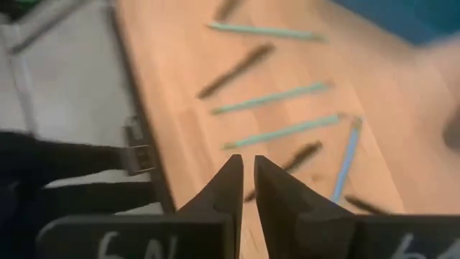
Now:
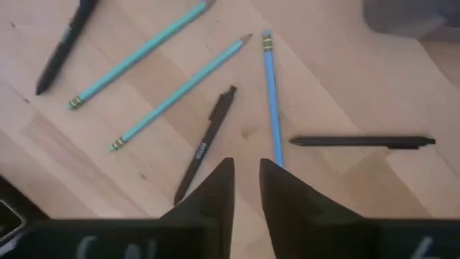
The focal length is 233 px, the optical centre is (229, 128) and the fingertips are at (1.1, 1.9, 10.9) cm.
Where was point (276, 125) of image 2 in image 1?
[340, 183]
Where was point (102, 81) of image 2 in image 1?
[237, 105]
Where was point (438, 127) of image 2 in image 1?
out of view
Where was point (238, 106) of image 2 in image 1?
[318, 158]
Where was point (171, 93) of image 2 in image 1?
[275, 130]
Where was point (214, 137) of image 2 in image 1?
[291, 171]
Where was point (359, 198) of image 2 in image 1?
out of view
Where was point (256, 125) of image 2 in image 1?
[325, 176]
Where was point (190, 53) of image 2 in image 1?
[300, 111]
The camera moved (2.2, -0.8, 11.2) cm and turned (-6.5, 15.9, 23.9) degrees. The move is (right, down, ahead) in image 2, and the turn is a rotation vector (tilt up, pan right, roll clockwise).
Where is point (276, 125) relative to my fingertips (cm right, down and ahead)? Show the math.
Same point in image 1: (340, 183)
Lens distortion: small
With the camera's turn undone = (340, 183) rotated by (6.5, -15.9, -23.9) degrees = (275, 121)
Parallax in y = 121 - 125 = -4 px, too small to triangulate
Depth by eye ≈ 24.1 cm
Right of the camera = (x - centre x) · depth / focal length = (276 - 229) · 24.1 / 233 = 4.9 cm
Down from the camera = (y - centre y) · depth / focal length = (125 - 128) · 24.1 / 233 = -0.3 cm
From the fingertips = (right, down, depth) - fingertips = (4.9, -0.3, 24.1) - (1.1, 1.9, 10.9) = (3.8, -2.2, 13.2) cm
Between the fingers? no
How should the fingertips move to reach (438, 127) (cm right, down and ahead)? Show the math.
Same point in image 1: out of view, so can't triangulate
Depth by eye ≈ 23.7 cm
Right of the camera ≈ 21.7 cm
Down from the camera ≈ -0.1 cm
From the fingertips = (right, down, depth) - fingertips = (21.7, -0.1, 23.7) - (1.1, 1.9, 10.9) = (20.6, -2.0, 12.8) cm
Between the fingers? no
